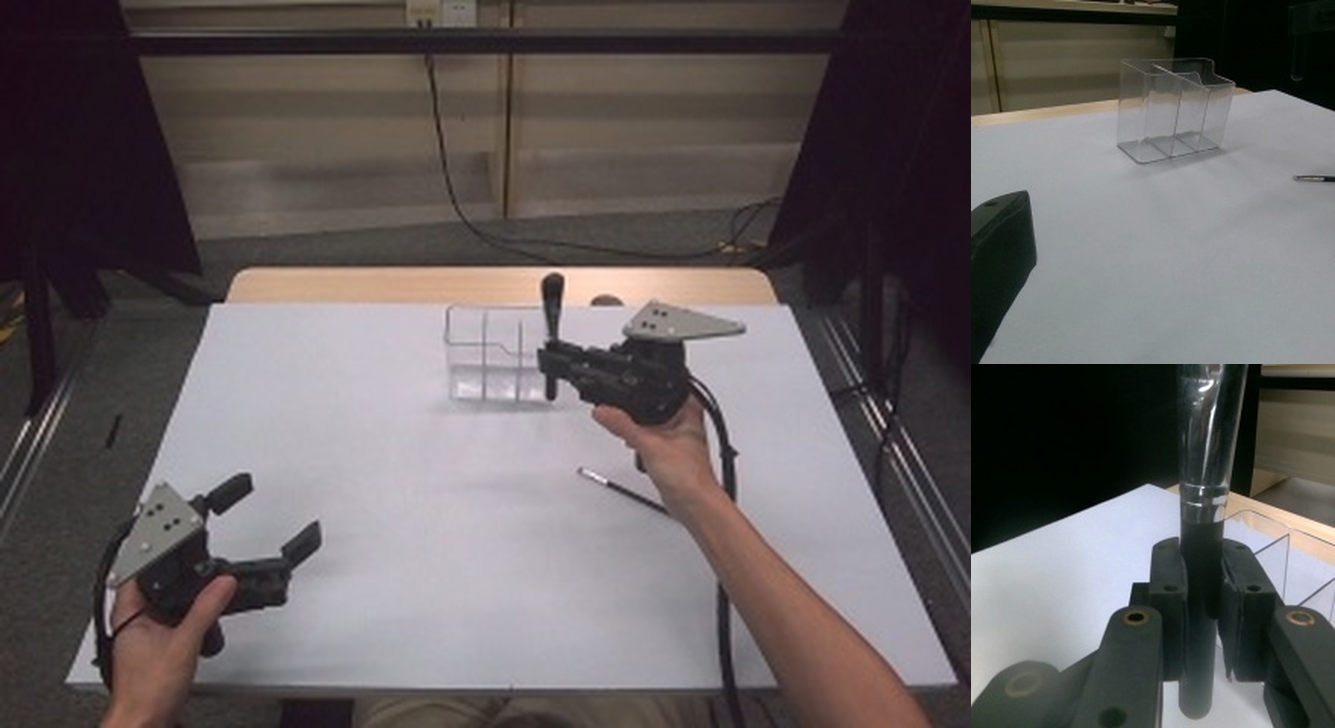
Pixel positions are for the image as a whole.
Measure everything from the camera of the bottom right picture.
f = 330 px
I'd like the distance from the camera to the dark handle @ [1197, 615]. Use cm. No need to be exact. Around 9 cm
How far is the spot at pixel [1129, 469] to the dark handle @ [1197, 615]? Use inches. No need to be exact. Around 35 in
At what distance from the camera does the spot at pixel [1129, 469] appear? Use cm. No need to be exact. Around 94 cm
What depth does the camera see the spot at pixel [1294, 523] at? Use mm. Around 452 mm
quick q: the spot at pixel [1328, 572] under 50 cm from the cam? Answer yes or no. Yes
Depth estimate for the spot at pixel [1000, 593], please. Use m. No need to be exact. Around 0.39 m
